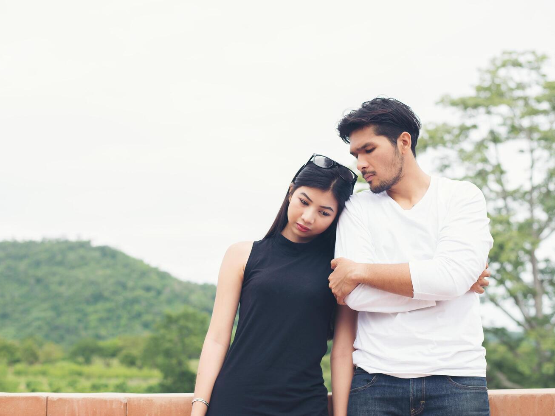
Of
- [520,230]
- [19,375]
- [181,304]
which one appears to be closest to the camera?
[520,230]

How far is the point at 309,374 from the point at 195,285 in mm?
32744

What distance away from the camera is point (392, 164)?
1893 mm

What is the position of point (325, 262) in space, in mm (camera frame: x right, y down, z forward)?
(171, 193, 1913)

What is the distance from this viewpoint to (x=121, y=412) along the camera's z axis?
1.90 metres

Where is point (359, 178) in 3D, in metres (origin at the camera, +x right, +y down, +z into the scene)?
(1.78, -0.63, 11.63)

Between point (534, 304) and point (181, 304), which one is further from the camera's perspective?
point (181, 304)

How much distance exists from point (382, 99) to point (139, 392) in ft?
74.6

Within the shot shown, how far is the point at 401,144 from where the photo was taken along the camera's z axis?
1.93m

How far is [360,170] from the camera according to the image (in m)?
1.91

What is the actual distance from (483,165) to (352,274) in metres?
12.1

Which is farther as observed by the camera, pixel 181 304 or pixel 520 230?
pixel 181 304

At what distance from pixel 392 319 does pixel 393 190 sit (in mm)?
480

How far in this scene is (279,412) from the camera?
1.68m

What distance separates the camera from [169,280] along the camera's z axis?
34.1 meters

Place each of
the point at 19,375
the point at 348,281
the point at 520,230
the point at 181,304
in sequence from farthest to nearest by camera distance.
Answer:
the point at 181,304 > the point at 19,375 > the point at 520,230 > the point at 348,281

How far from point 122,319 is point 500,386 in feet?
75.5

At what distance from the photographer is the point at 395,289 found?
5.37 ft

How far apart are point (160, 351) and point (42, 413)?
2081 cm

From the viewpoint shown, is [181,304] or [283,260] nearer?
[283,260]

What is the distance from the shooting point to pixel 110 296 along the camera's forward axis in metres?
32.0

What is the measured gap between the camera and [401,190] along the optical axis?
192cm

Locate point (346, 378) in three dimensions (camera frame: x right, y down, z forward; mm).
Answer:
(231, 569, 1792)
